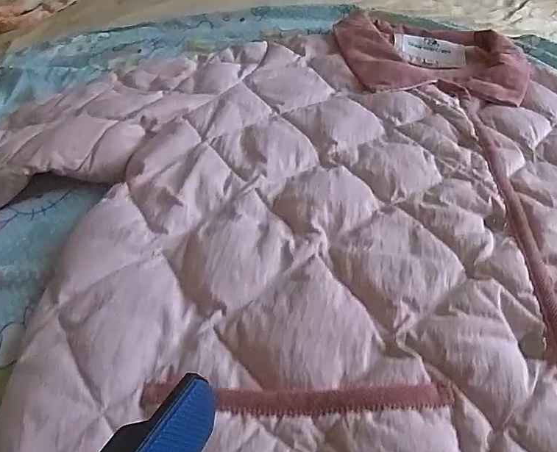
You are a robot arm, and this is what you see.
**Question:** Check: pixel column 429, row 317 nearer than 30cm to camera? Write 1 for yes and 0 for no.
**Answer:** 1

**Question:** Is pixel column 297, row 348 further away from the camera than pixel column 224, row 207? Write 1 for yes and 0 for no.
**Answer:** 0

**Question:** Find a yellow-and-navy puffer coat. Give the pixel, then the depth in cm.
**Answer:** I can't answer that: there isn't a yellow-and-navy puffer coat in the photo.

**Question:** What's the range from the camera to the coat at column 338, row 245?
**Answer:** 27cm

